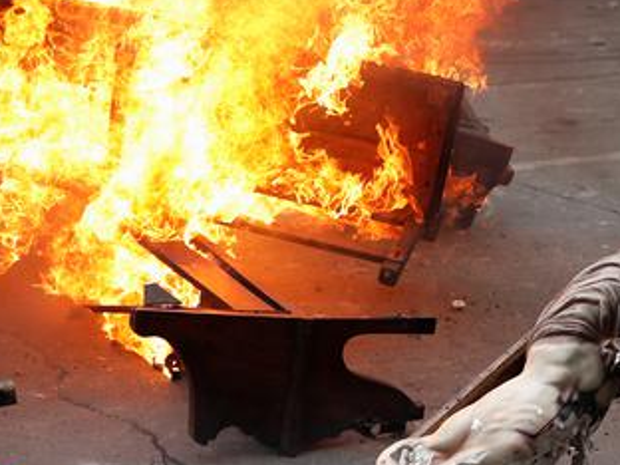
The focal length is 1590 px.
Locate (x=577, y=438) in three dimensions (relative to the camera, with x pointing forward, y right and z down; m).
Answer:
(4.22, 0.71, 0.54)

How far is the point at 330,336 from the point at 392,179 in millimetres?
1569

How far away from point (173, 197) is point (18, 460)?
141 centimetres

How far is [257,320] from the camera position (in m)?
5.19

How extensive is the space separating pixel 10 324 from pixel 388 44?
1.98 m

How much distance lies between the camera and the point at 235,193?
21.5 feet

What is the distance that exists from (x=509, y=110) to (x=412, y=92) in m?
4.73

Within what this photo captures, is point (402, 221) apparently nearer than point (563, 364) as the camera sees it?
No

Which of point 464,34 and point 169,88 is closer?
point 169,88

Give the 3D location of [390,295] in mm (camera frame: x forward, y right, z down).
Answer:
(7222, 365, 283)

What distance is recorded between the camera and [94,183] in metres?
6.44

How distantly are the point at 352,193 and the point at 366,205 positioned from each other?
0.08 meters

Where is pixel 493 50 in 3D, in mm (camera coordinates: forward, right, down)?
(13884, 1612, -1594)

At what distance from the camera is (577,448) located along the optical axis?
13.9 ft

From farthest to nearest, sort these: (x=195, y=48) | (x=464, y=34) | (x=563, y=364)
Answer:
(x=464, y=34), (x=195, y=48), (x=563, y=364)

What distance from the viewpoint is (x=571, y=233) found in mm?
8225

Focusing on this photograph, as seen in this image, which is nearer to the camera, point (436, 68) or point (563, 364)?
point (563, 364)

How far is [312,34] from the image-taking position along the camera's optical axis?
6.54m

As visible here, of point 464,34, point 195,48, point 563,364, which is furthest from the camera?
point 464,34

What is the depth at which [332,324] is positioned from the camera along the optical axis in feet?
17.2

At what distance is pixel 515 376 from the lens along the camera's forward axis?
4365mm

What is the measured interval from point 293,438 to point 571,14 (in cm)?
1195

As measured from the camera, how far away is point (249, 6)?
6.51 metres
